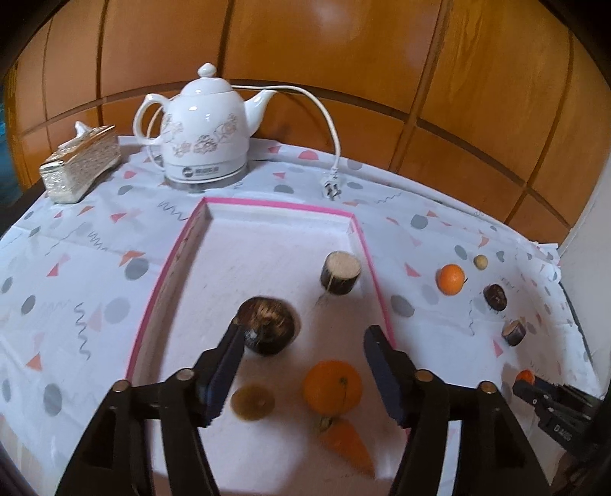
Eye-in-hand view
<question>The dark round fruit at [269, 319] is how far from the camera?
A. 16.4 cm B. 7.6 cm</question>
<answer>A</answer>
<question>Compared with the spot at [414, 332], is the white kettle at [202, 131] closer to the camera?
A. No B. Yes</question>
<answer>A</answer>
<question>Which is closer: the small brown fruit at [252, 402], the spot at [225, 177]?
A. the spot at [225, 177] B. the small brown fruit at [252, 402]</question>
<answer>B</answer>
